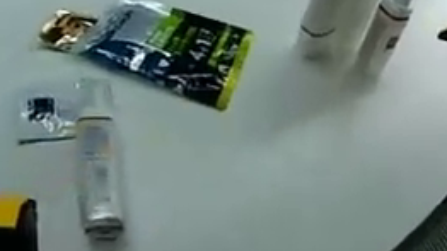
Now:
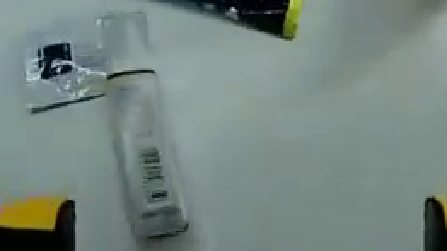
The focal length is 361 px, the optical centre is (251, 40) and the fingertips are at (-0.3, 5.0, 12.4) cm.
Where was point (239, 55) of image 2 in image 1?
[183, 120]
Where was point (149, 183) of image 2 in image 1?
[98, 192]
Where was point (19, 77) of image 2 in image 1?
[10, 119]
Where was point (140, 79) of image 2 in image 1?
[101, 123]
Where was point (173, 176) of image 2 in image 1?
[120, 195]
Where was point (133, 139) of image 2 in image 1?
[92, 161]
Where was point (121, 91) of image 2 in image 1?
[87, 130]
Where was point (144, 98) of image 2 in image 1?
[103, 136]
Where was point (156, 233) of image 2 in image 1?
[100, 227]
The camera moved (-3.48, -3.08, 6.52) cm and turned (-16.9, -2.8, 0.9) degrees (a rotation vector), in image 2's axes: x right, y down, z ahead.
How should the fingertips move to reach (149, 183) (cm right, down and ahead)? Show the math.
Same point in image 1: (98, 192)
Lens distortion: too large to triangulate
Depth ≈ 14.9 cm
Right of the camera ≈ -4.6 cm
Down from the camera ≈ 6.4 cm
From the fingertips = (right, down, depth) - fingertips = (-4.6, 6.4, 14.9) - (-0.3, 5.0, 12.4) = (-4.3, 1.4, 2.5) cm
Between the fingers? no
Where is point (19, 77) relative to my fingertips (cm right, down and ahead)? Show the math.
Same point in image 1: (10, 119)
Lens distortion: too large to triangulate
Depth ≈ 19.3 cm
Right of the camera ≈ -14.6 cm
Down from the camera ≈ 2.3 cm
From the fingertips = (right, down, depth) - fingertips = (-14.6, 2.3, 19.3) - (-0.3, 5.0, 12.4) = (-14.3, -2.7, 6.9) cm
Between the fingers? no
